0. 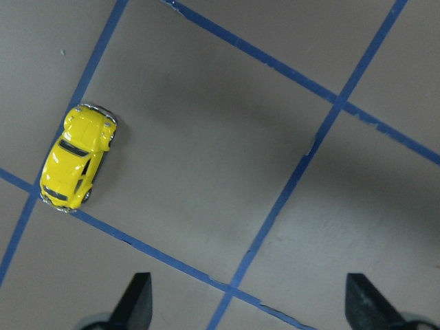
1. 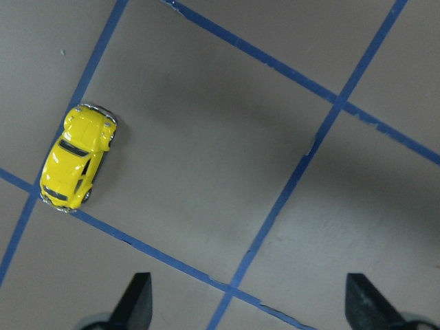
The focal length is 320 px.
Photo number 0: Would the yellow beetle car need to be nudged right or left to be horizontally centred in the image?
right
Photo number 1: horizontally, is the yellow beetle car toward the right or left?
left
